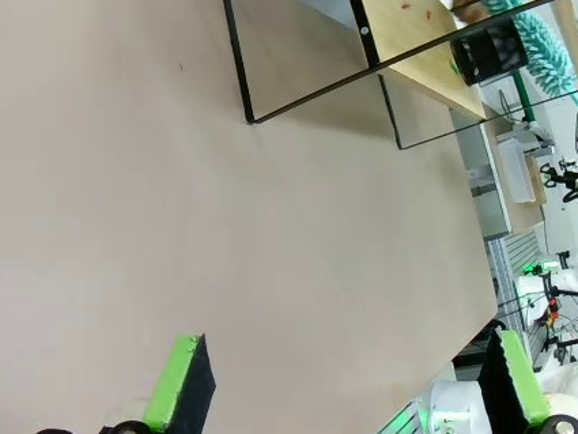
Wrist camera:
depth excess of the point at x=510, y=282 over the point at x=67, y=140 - 158.5 cm.
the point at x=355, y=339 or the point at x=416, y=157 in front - The point at x=355, y=339.
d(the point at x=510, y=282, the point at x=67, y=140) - 195.4 cm.
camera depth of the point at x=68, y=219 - 32.3 cm.
